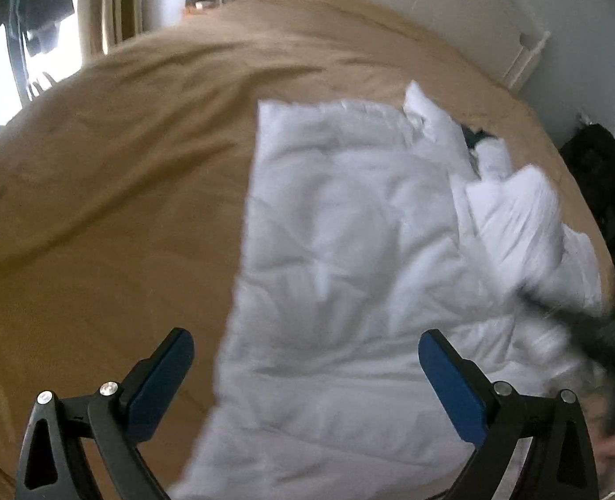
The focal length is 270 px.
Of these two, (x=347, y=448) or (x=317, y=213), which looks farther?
(x=317, y=213)

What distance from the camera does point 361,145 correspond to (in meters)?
0.218

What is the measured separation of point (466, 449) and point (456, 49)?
1576mm

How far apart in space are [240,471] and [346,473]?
49 millimetres

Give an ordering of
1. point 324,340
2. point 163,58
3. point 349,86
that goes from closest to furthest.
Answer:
point 324,340
point 163,58
point 349,86

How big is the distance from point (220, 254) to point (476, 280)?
0.187m

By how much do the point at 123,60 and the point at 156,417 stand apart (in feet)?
1.293

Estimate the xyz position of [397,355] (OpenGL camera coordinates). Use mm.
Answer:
(49, -57, -136)

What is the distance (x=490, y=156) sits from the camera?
0.318 meters

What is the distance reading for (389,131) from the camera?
24.1cm

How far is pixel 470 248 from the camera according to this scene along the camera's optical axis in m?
0.190

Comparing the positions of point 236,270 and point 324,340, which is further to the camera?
point 236,270

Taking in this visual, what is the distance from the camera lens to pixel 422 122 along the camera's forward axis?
0.320 m

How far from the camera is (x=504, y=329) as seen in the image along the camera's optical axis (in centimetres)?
16.3

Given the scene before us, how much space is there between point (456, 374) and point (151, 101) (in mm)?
324

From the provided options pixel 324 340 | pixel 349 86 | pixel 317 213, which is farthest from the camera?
pixel 349 86

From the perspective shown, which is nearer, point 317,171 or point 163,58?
point 317,171

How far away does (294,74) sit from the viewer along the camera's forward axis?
0.323 m

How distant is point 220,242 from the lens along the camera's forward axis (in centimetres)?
18.5

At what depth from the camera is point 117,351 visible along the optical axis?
126 mm

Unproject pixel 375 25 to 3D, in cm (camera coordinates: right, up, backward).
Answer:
(23.6, 77.3, -68.2)

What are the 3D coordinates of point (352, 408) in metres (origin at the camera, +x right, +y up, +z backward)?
(0.022, -0.077, -0.116)

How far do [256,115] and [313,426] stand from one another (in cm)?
27.5
